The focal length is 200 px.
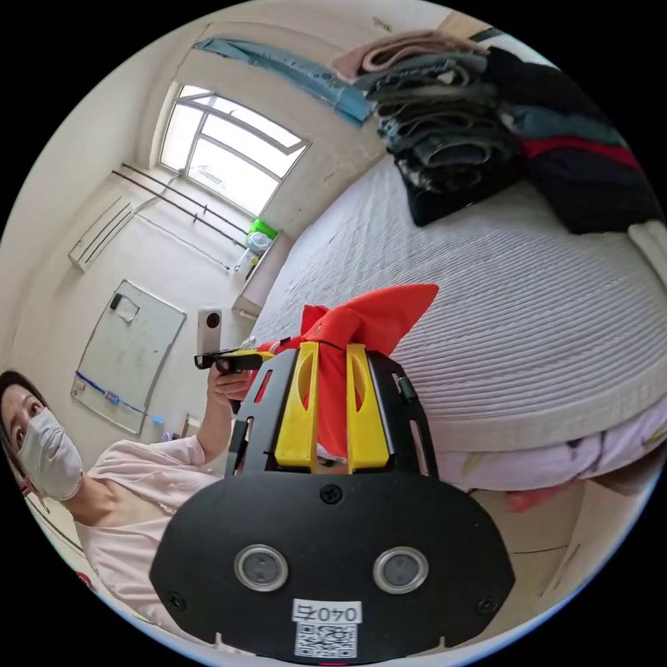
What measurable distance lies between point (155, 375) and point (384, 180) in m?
2.324

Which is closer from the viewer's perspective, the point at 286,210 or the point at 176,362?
the point at 176,362

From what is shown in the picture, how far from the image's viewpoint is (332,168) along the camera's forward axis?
1549mm

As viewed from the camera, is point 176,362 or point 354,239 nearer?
point 354,239

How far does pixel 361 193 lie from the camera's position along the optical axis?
117.1cm

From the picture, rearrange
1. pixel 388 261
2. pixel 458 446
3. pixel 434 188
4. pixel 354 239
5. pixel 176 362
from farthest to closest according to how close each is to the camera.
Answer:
pixel 176 362 > pixel 354 239 > pixel 388 261 > pixel 434 188 > pixel 458 446

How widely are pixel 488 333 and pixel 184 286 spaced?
2392 mm

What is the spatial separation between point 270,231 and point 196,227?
0.982 m

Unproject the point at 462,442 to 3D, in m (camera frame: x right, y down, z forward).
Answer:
(0.156, 0.129, 0.185)

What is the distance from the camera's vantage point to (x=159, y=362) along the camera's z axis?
1370mm

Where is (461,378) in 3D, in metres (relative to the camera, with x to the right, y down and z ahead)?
(0.170, 0.057, 0.225)

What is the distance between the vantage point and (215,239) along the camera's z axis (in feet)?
6.743

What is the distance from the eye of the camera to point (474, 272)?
0.904 feet

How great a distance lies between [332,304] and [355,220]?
1.939 ft

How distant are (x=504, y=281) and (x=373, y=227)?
61.3 cm

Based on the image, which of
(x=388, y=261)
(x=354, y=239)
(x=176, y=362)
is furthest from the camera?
(x=176, y=362)

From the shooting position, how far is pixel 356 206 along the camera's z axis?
1.093 meters

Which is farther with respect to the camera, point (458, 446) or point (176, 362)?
point (176, 362)

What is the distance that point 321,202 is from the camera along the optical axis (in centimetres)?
191.1

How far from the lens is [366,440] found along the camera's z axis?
0.064 meters

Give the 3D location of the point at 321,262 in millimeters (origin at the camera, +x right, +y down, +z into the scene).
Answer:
(-61, -376, 1014)

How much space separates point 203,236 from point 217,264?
1.451 ft

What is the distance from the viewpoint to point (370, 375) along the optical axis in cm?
9.2
